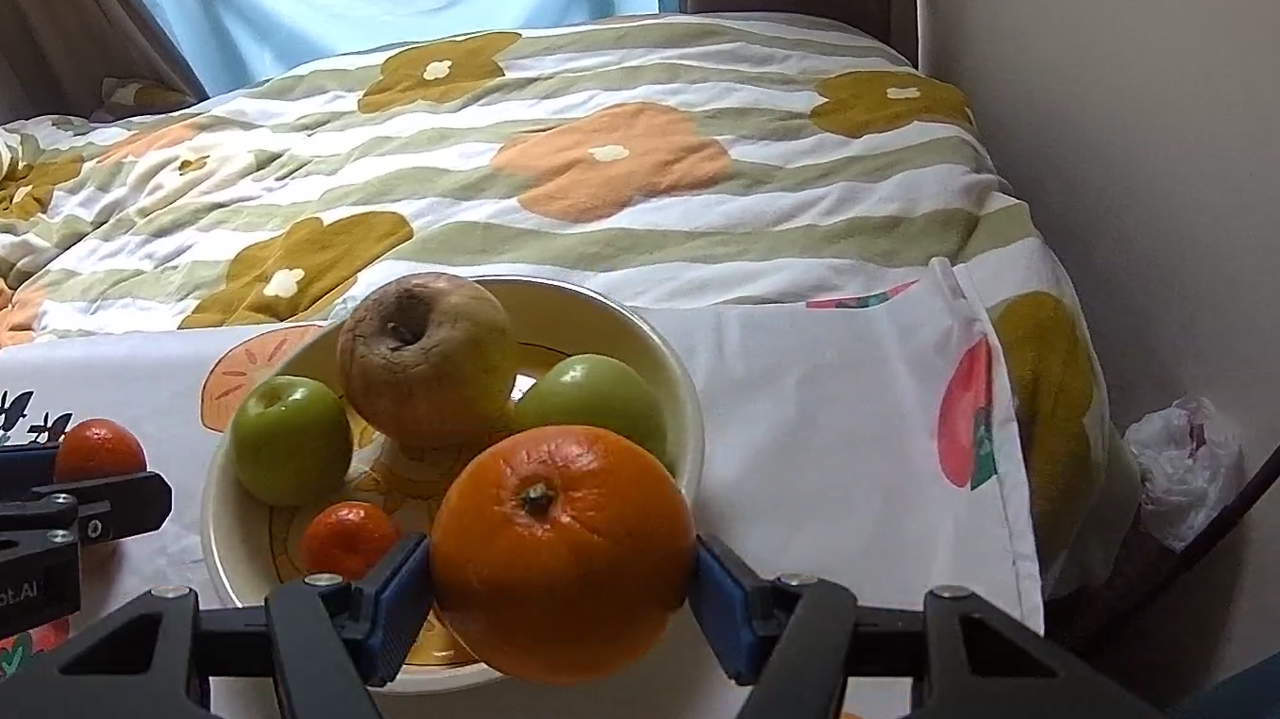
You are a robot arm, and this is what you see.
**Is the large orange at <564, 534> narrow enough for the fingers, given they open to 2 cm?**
No.

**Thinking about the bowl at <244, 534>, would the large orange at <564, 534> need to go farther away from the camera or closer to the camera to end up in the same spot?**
Farther.

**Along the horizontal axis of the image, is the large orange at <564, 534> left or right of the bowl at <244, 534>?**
Right.

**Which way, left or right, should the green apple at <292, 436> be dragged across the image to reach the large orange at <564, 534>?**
Right.

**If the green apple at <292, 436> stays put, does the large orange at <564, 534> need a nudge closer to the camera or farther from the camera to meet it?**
Farther.

